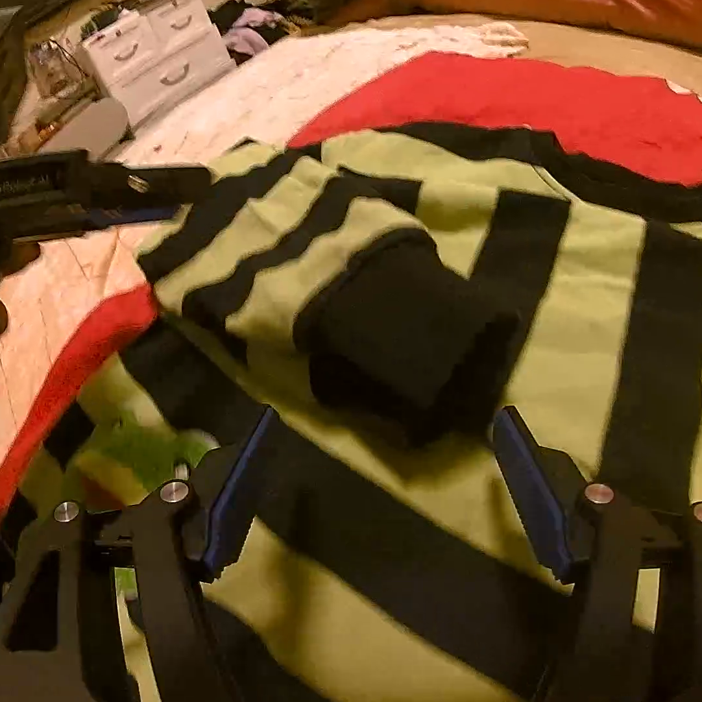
Prompt: The black cuff at (x=404, y=341) — how wide is it in reality?
Response: Looks like 7.9cm.

Prompt: Tell me the distance from the viewpoint to the black cuff at (x=404, y=341).
Response: 13.5cm.

